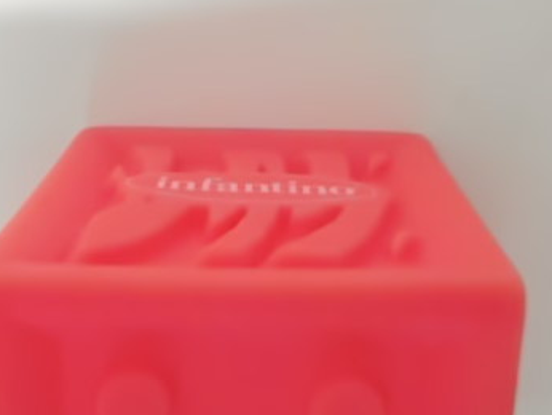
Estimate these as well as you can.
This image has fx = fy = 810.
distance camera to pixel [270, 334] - 8.0 centimeters
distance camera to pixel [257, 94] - 12.1 centimeters
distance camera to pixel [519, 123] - 12.4 centimeters
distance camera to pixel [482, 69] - 12.1 centimeters
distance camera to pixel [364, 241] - 8.9 centimeters
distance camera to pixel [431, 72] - 12.1 centimeters
